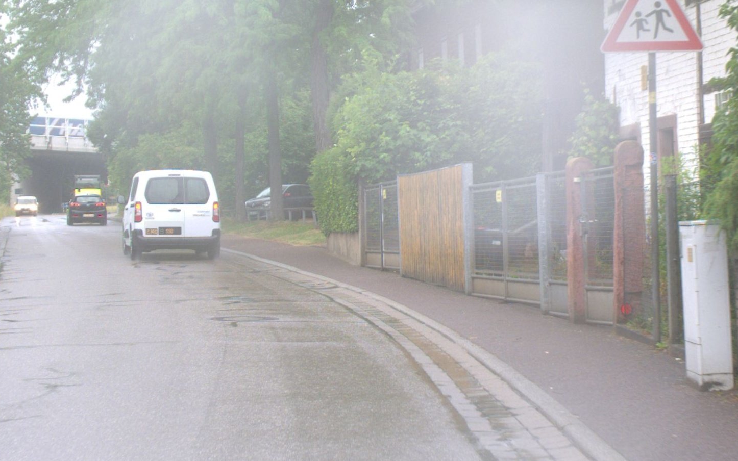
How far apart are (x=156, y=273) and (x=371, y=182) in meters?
4.28

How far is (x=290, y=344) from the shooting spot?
1569 cm

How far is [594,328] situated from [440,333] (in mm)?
1487

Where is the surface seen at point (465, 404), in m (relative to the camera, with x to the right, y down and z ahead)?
(0.64, 1.15, 11.67)

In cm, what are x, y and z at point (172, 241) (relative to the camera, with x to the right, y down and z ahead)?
(-383, 21, 3405)

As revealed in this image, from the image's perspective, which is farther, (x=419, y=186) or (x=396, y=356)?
(x=419, y=186)

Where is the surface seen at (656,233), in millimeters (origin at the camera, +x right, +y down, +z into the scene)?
(2621, 29, 15935)

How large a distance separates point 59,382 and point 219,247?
21.5 metres

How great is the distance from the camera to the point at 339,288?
24.7m

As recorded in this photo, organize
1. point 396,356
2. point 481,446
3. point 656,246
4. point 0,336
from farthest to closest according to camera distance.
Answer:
point 0,336 → point 656,246 → point 396,356 → point 481,446

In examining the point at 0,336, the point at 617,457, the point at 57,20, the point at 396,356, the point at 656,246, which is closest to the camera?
the point at 617,457

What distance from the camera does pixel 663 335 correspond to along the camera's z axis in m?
14.9

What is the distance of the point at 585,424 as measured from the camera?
34.2ft

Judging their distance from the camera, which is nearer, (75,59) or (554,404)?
(554,404)

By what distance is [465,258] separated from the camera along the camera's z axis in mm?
23221

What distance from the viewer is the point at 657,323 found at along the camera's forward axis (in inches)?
616

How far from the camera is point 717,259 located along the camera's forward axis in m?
11.3

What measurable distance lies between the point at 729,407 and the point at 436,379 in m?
2.87

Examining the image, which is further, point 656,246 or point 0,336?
point 0,336

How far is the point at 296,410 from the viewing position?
11.1 meters

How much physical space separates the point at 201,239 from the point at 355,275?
7295mm

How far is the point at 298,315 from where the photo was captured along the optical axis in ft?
63.1

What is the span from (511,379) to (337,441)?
3553 millimetres
